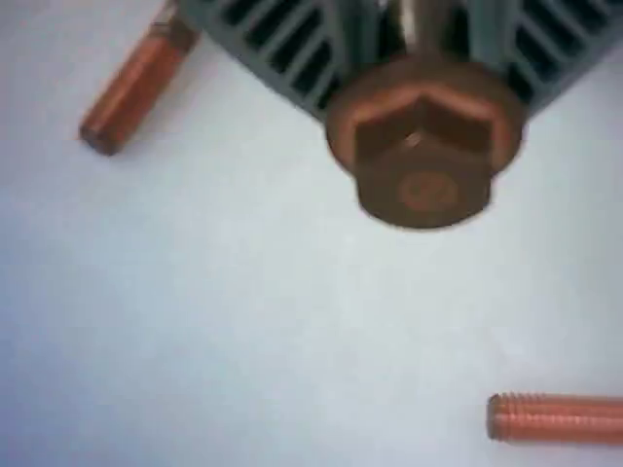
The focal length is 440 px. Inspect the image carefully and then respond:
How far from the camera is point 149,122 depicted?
0.195 m

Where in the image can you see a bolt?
[423, 155]

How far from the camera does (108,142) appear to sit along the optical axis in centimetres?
18.3

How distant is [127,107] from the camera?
17.9 cm
